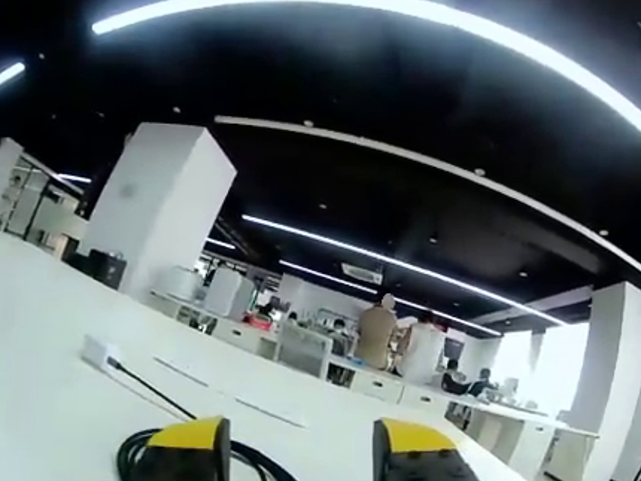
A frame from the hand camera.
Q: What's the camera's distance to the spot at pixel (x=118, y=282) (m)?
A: 2.625 m.
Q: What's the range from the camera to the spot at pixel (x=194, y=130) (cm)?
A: 323.6 cm.
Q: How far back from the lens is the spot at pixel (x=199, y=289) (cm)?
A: 287.9 cm.
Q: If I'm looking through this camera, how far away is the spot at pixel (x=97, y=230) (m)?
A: 2.924 m.
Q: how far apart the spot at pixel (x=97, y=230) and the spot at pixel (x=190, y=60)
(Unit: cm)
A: 209.8 cm.
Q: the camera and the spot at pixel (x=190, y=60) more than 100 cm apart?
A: Yes.
